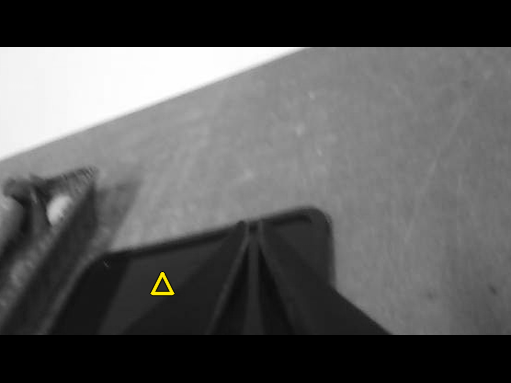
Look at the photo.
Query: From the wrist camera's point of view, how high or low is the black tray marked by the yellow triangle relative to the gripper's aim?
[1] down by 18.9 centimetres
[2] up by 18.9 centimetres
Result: [1] down by 18.9 centimetres
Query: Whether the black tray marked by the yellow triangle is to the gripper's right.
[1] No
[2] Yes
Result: [1] No
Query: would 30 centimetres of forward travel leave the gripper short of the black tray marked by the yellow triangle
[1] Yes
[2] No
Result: [2] No
